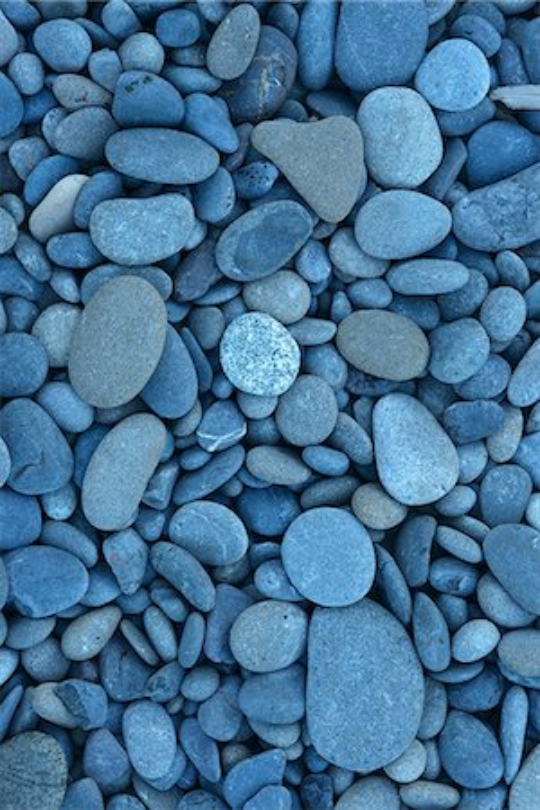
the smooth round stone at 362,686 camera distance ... 72.6 cm
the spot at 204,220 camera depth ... 73.7 cm
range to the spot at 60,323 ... 72.9 cm
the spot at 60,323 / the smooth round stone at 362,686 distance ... 24.0 cm
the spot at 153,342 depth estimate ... 71.4 cm
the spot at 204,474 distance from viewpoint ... 73.3 cm
